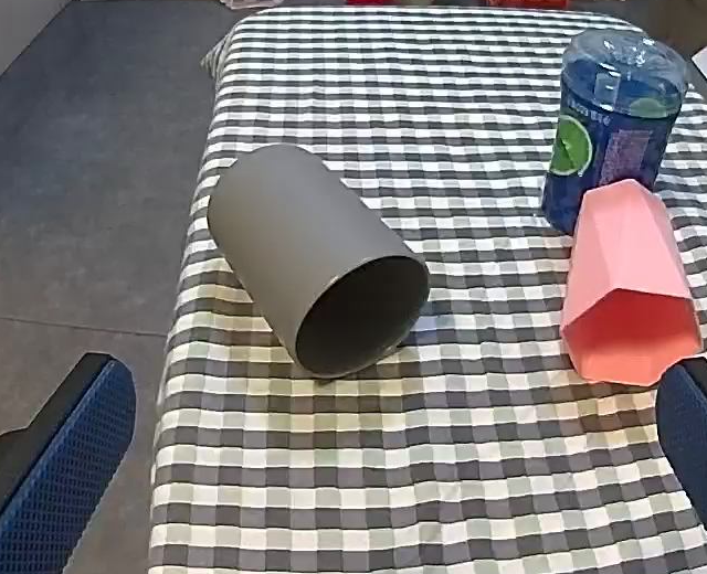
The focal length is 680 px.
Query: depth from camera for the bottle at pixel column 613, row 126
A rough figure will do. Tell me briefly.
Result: About 0.33 meters from the camera.
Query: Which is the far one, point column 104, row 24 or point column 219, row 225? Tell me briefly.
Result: It would be point column 104, row 24.
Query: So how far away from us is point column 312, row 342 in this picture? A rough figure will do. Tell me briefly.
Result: Roughly 0.32 meters from the viewpoint.
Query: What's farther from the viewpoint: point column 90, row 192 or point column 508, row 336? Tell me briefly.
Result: Point column 90, row 192 is farther.
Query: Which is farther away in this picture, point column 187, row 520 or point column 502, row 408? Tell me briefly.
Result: Point column 502, row 408 is the farther one.
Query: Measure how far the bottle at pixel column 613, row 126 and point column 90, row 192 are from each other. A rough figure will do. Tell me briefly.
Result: Roughly 1.10 meters.
